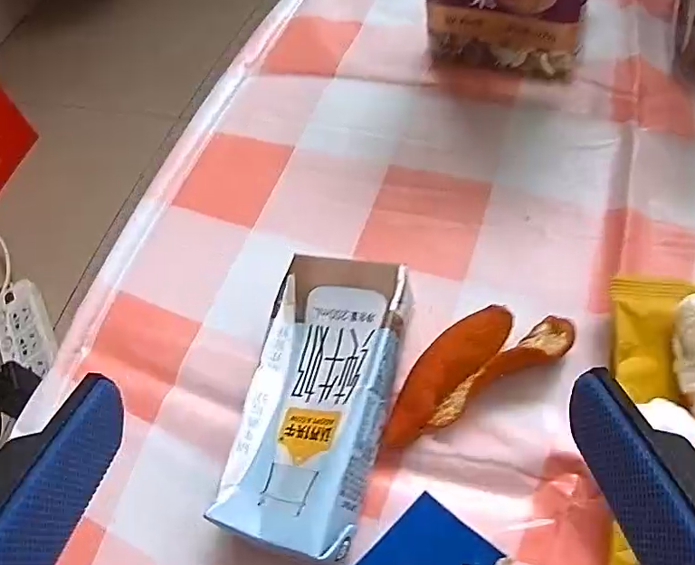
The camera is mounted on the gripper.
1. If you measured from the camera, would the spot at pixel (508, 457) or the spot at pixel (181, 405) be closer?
the spot at pixel (508, 457)
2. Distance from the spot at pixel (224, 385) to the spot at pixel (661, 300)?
about 20.0 cm
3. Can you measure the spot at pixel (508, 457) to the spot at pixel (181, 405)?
about 14.9 cm
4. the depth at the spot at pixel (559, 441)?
about 21.3 cm
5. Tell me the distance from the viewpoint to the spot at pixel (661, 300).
about 21.5 cm
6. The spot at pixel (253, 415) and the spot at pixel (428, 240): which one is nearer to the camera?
the spot at pixel (253, 415)
